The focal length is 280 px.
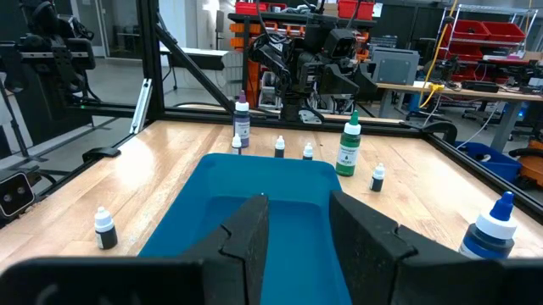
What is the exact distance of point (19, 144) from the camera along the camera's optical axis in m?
2.031

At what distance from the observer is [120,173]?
0.466 metres

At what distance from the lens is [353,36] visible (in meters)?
0.546

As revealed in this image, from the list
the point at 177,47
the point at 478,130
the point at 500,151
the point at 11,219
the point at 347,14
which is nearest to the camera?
the point at 11,219

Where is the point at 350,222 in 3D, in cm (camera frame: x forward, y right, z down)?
(8.3, 2.4, 2.1)

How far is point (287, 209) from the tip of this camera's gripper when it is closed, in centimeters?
30.1

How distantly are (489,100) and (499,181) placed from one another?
2.351 meters

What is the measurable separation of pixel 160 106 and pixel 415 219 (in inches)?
25.72

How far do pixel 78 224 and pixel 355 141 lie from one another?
1.418 ft

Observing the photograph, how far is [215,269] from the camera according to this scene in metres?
0.038

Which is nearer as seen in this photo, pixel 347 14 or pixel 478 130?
pixel 347 14

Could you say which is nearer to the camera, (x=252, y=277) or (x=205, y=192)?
(x=252, y=277)

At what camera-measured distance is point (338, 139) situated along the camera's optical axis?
0.706m

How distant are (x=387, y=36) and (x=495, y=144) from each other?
1764 millimetres

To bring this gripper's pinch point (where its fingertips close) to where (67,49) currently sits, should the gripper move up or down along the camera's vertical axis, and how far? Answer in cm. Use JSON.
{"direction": "up", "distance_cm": 23.8}

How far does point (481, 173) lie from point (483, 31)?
3.740 m

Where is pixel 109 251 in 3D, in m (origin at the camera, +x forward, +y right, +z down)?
(0.306, -0.182, 0.110)

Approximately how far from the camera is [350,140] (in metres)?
0.489

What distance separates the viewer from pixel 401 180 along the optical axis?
516 mm

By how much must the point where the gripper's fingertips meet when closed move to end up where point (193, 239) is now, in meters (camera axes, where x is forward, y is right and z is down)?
(0.223, -0.106, 0.085)

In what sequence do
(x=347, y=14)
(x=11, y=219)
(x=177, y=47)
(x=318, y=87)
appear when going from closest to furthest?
(x=11, y=219)
(x=318, y=87)
(x=177, y=47)
(x=347, y=14)

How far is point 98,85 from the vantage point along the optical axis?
131.10 inches

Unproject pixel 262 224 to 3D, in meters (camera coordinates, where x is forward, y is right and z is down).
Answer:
(0.079, -0.003, 0.020)

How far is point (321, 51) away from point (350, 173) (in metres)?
0.275

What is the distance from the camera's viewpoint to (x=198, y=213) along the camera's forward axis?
36.6cm

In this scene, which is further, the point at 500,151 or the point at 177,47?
the point at 500,151

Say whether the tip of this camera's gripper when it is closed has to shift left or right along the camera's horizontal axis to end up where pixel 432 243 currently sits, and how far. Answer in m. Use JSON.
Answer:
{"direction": "right", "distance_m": 0.027}
